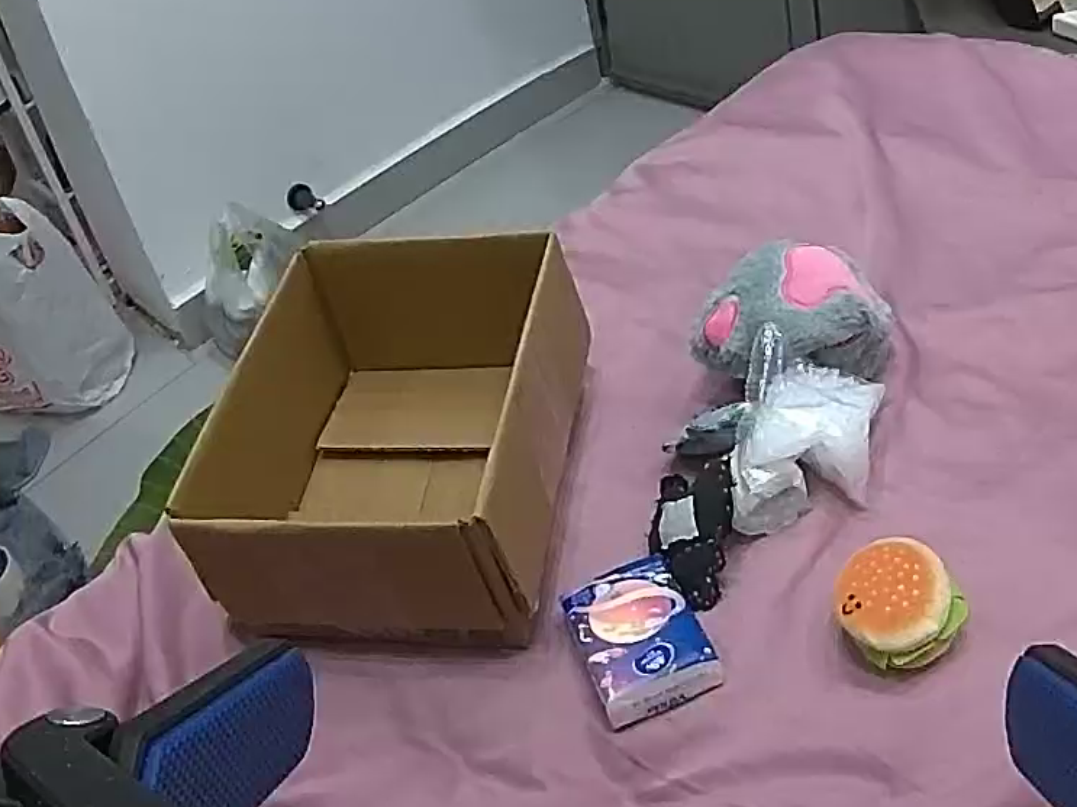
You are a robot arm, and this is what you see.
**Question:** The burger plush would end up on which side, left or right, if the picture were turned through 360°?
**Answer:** Right.

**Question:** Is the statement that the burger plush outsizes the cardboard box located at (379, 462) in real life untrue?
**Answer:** Yes.

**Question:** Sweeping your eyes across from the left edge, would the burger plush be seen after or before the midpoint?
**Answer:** After.

